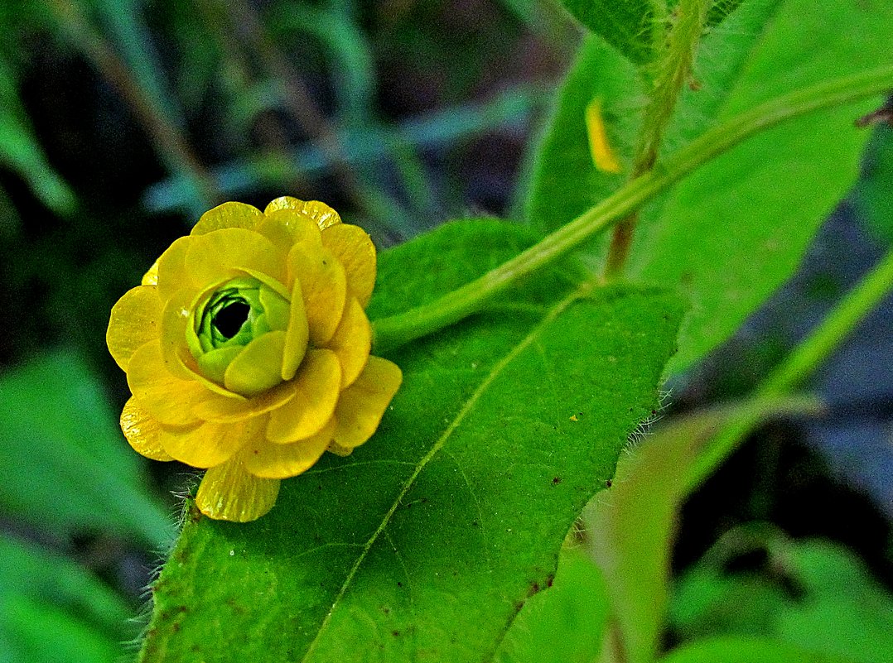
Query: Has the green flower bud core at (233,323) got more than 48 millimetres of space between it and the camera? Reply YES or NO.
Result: YES
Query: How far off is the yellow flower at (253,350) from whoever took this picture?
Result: 85 millimetres
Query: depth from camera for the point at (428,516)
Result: 91 millimetres
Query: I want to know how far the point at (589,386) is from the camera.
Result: 96 millimetres
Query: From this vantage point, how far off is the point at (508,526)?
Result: 89 millimetres
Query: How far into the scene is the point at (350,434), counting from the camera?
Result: 87 millimetres
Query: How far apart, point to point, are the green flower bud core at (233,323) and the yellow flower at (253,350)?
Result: 3 millimetres
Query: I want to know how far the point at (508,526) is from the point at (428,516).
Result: 6 millimetres
